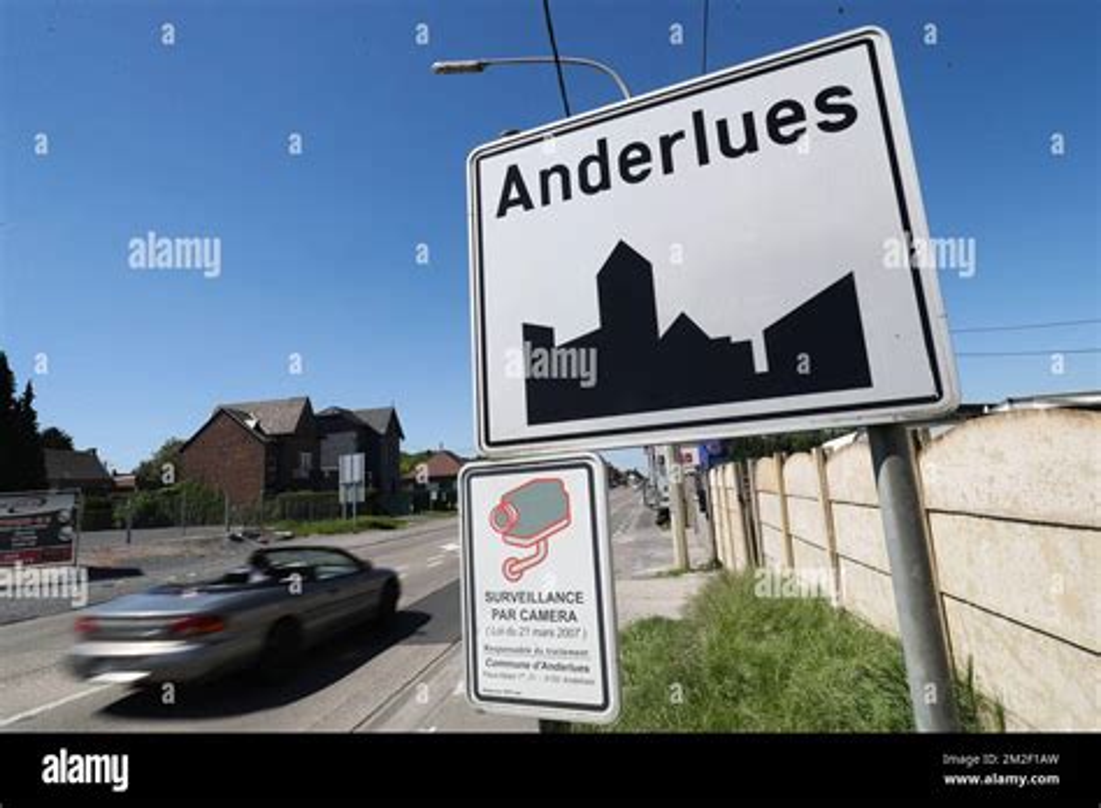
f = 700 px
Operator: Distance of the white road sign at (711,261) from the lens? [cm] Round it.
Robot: Around 140 centimeters
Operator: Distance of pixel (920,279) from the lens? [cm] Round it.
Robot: Around 130 centimeters
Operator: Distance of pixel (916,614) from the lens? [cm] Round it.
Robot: Around 123 centimeters
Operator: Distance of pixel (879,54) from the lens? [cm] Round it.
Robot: Around 139 centimeters
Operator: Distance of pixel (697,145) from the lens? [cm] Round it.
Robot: Around 147 centimeters
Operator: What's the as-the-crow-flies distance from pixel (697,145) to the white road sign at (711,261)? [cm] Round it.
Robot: Around 27 centimeters
